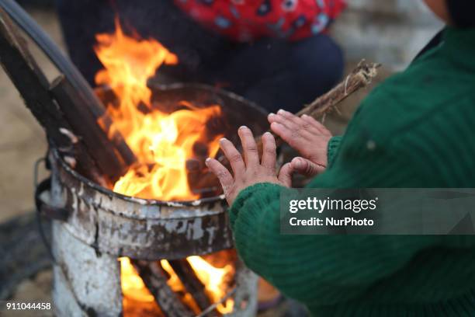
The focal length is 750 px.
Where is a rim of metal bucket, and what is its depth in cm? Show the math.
Position in the image: (159, 201)
Opposite edges: (105, 193), (243, 97)
Size in the image = sqrt((243 - 105)^2 + (193 - 97)^2) = 168 px
Physical size ≈ 26.2 cm
Distance = focal length * physical size / size in the image = 750 * 26.2 / 168 = 117.0 cm
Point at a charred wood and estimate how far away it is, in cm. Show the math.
Position in the image: (88, 129)
Opposite edges: (55, 79), (119, 176)
Size in the image = sqrt((119 - 55)^2 + (176 - 79)^2) = 116 px
Physical size ≈ 19.5 cm
Distance = focal length * physical size / size in the image = 750 * 19.5 / 116 = 126.1 cm
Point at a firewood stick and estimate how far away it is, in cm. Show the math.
Position in the image: (316, 108)
Opposite edges: (196, 186), (379, 64)
Size in the image = sqrt((379 - 196)^2 + (186 - 64)^2) = 220 px
Physical size ≈ 32.7 cm
Distance = focal length * physical size / size in the image = 750 * 32.7 / 220 = 111.5 cm
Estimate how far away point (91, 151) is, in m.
1.274
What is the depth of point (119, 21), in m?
1.703
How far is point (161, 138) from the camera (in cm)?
140.1
